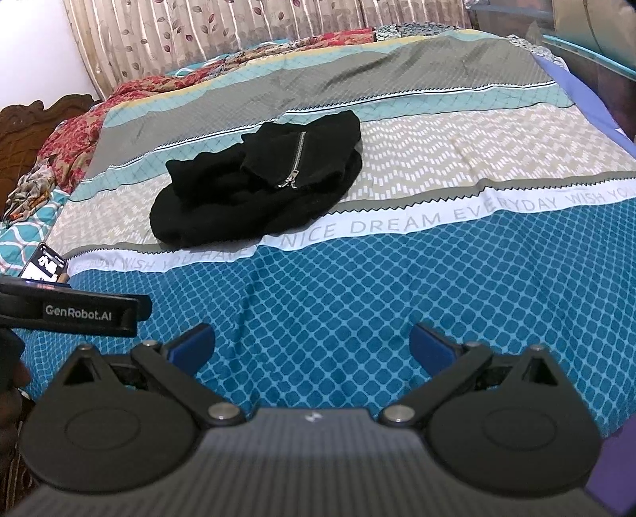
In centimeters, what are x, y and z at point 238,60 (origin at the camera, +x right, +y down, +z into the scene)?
(-26.9, -72.7, 90.9)

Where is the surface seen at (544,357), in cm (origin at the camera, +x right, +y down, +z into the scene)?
(7.1, 3.1, 6.5)

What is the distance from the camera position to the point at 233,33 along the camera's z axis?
999 mm

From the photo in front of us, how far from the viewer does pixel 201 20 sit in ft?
3.05

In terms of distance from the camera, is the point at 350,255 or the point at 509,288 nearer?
the point at 509,288

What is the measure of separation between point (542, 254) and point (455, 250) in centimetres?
8.2

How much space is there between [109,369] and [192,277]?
0.25m

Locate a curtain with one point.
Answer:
[238, 40]

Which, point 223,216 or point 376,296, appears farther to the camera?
point 223,216

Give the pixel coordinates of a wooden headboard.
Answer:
(35, 127)

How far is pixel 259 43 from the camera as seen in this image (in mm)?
1052

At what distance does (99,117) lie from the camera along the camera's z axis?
791 millimetres

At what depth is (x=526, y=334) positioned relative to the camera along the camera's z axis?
153 mm

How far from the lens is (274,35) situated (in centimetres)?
102.8

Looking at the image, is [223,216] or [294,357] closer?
[294,357]

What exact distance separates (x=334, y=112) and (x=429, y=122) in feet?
0.66

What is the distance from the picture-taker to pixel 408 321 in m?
0.20

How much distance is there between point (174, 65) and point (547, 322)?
157.3 cm

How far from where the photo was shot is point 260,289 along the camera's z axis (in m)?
0.27
